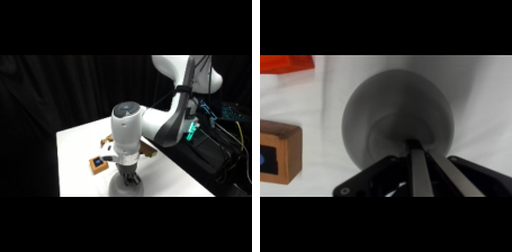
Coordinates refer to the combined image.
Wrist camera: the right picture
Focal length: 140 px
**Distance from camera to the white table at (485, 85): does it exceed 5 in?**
yes

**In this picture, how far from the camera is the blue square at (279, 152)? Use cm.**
19.7 cm

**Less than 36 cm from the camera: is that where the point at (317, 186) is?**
yes

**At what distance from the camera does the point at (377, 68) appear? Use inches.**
7.6 in

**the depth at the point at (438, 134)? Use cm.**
15.4 cm

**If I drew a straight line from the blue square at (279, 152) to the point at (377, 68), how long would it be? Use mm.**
186 mm

